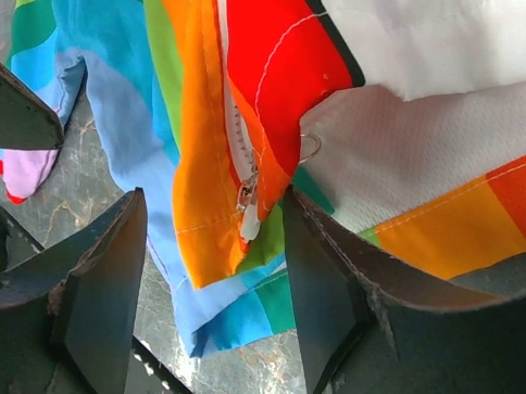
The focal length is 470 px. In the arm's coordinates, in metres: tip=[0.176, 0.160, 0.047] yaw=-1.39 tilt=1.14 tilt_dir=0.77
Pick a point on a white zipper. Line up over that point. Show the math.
White zipper: at (239, 140)
Where the gripper would land: (244, 196)
Gap right in the picture ≈ -0.005 m
Gap up in the picture ≈ 0.018 m
Picture right, in the arm's axes = (cos(yaw), sin(yaw)) = (cos(-1.39), sin(-1.39)) = (0.180, -0.984)
Picture up, in the arm's axes = (-sin(yaw), cos(yaw)) = (0.984, 0.180)
Move = gap right × picture right + gap up × picture up = -0.005 × (0.180, -0.984) + 0.018 × (0.984, 0.180) = (0.017, 0.008) m
Goal = tip + move = (0.176, 0.160) + (0.017, 0.008) = (0.193, 0.168) m
Length of the move = √(0.017² + 0.008²) = 0.019 m
Lined up before moving (within 0.02 m)? 0.019 < 0.02, so yes
